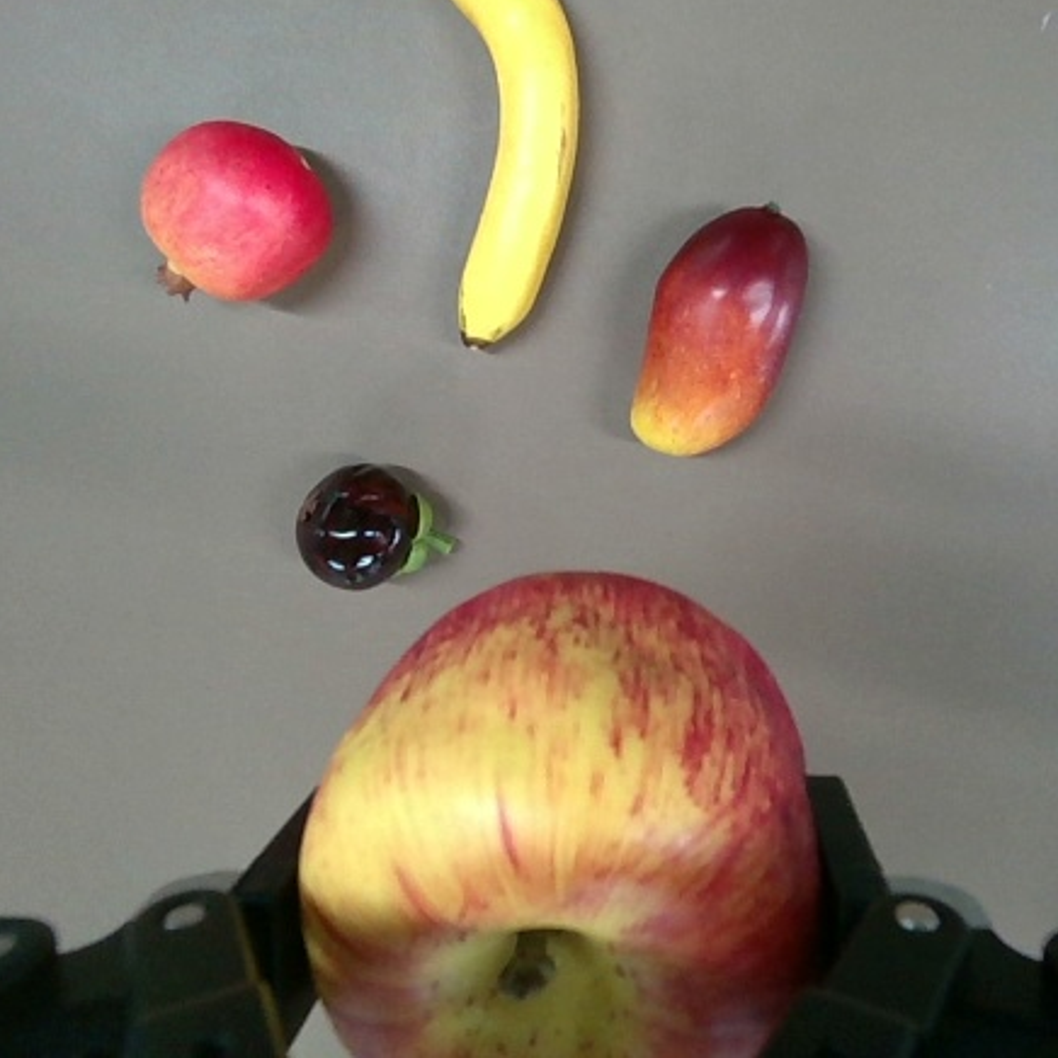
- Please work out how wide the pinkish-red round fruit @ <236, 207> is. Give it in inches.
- Just about 3.0 in.
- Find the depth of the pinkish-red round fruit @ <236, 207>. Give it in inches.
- It's 16.0 in away.
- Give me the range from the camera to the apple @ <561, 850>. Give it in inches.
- Somewhere near 4.1 in.
